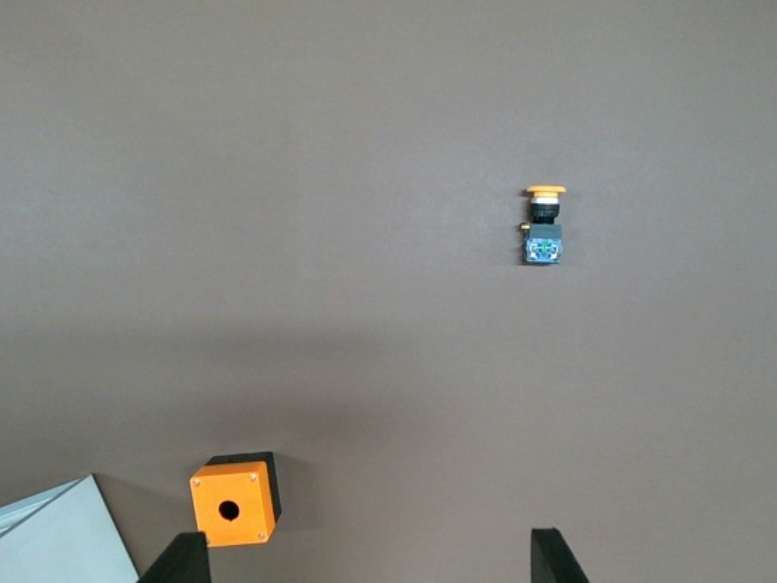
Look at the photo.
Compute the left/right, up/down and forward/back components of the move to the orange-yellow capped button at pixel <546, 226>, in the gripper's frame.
15.4 centimetres to the right; 12.9 centimetres up; 39.7 centimetres forward
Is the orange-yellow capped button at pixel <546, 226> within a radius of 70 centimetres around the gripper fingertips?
Yep
